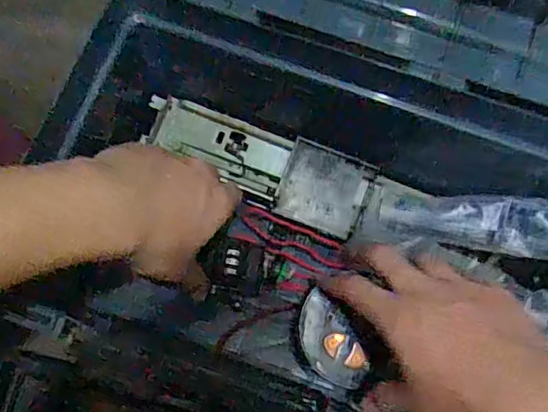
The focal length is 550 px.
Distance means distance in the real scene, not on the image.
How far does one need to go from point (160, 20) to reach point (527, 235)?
327 mm

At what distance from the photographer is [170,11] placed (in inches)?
16.78

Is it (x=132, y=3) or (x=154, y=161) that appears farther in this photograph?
(x=132, y=3)

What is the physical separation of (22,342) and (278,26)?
1.106 feet

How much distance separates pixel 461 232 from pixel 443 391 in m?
0.16

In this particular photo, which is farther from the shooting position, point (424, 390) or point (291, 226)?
point (291, 226)

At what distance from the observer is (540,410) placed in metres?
0.29

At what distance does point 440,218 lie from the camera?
1.474ft

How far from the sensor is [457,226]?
1.463ft

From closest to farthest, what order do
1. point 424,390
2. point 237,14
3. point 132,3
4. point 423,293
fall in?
point 424,390
point 423,293
point 132,3
point 237,14

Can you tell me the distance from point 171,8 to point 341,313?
0.28 meters

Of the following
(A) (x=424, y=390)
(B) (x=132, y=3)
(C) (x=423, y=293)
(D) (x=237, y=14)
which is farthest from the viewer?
(D) (x=237, y=14)

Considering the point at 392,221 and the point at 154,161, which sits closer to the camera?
the point at 154,161

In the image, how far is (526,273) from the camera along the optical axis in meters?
0.46

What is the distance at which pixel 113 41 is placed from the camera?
40.3 cm

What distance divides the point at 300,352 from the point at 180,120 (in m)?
0.23

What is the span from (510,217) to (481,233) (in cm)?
2.4

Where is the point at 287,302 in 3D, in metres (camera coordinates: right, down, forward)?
(0.011, 0.082, 0.470)

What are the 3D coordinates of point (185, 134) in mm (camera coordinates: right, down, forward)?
(-78, -64, 489)

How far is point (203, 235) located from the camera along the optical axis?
36.2cm

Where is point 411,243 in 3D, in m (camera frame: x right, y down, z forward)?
(0.114, 0.031, 0.461)

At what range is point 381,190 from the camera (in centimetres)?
47.3

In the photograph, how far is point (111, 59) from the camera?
40.5cm
